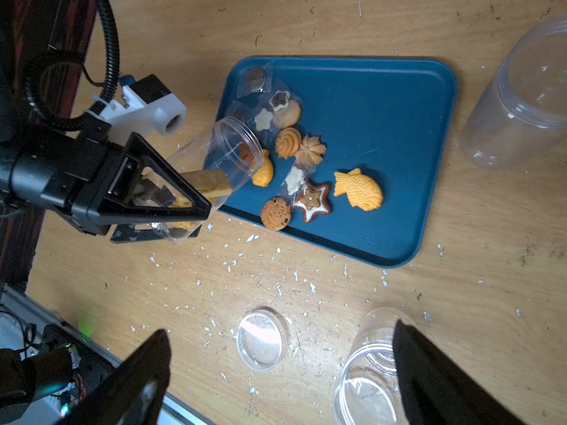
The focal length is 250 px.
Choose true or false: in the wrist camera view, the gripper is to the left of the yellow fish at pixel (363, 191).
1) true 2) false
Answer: 1
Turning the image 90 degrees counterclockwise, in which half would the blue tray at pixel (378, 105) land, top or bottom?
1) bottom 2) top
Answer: 2
